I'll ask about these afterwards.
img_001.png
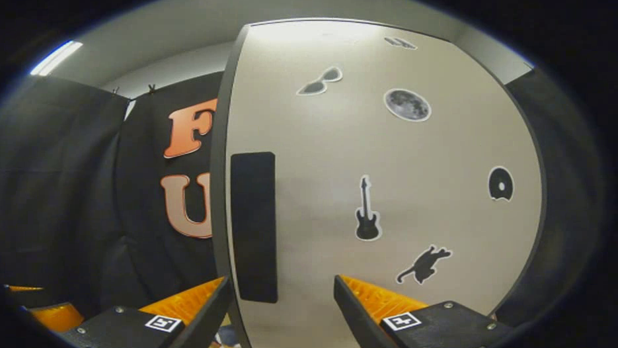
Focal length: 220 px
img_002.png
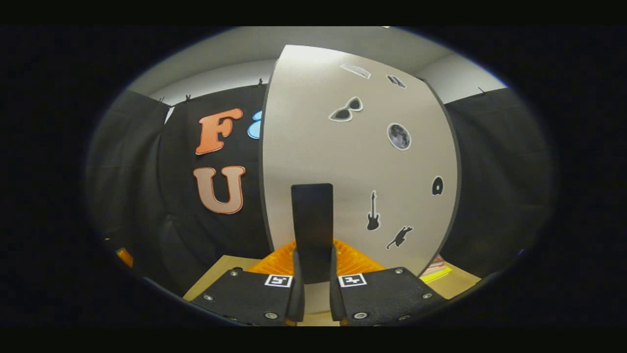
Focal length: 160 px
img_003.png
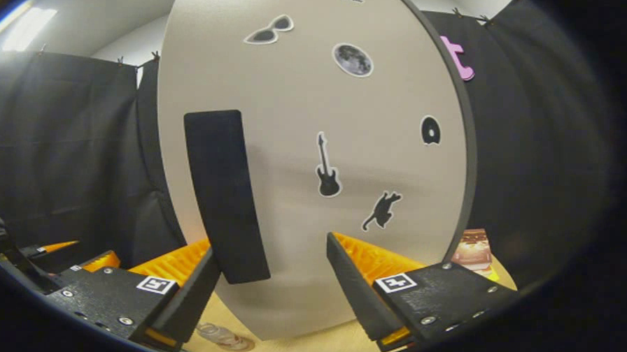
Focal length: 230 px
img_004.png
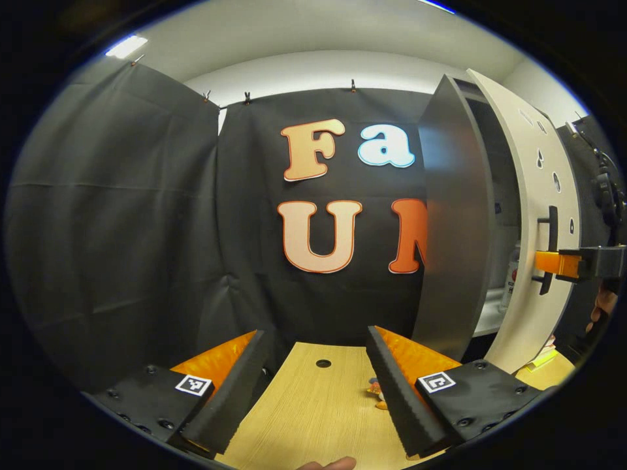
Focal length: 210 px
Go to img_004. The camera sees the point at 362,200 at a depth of 83.1 centimeters.
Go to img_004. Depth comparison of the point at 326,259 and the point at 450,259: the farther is the point at 326,259.
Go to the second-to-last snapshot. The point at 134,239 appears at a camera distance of 99.3 centimeters.
